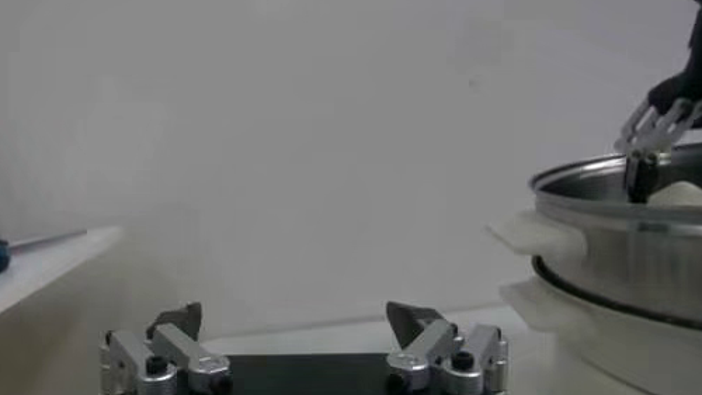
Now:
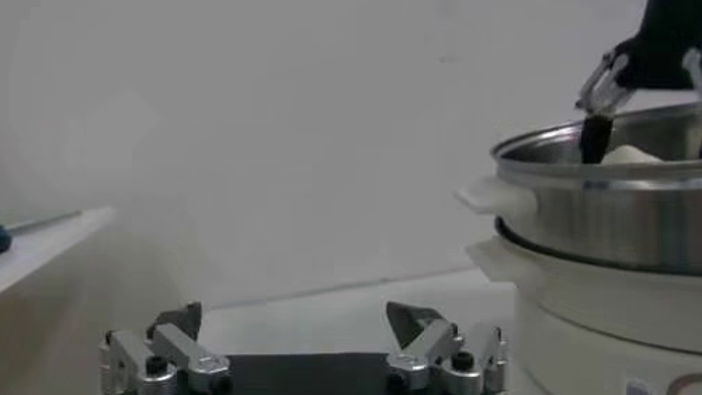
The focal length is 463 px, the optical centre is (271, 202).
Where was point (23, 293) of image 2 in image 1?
[25, 310]
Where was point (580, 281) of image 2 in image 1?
[636, 336]
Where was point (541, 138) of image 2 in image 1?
[586, 169]
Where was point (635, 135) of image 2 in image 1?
[687, 169]
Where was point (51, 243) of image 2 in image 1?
[51, 265]
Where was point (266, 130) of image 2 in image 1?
[282, 150]
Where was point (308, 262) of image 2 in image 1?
[322, 290]
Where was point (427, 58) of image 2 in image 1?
[454, 80]
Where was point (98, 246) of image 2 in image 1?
[105, 265]
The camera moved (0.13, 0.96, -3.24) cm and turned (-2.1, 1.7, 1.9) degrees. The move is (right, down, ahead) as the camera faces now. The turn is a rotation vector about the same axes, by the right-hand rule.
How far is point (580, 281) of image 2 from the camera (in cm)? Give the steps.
Match in image 1: (636, 336)
Lens distortion: small
With the camera's turn undone = (636, 336) rotated by (2.1, -1.7, -1.9) degrees = (615, 304)
Disparity in x = 615 - 580 = 35 px
Pixels from centre = 615 - 271 = 344 px
Depth = (focal length × move right - pixels from centre × move ahead) / disparity = (463 × 0.13 - 344 × (-3.24)) / 35 = (60.19 - (-1114.56)) / 35 = 1174.75 / 35 = 33.6 cm
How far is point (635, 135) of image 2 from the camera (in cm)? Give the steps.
Match in image 1: (687, 169)
Lens distortion: small
With the camera's turn undone = (687, 169) rotated by (2.1, -1.7, -1.9) degrees = (663, 140)
Disparity in x = 663 - 635 = 28 px
Pixels from centre = 663 - 271 = 392 px
Depth = (focal length × move right - pixels from centre × move ahead) / disparity = (463 × 0.13 - 392 × (-3.24)) / 28 = (60.19 - (-1270.08)) / 28 = 1330.27 / 28 = 47.5 cm
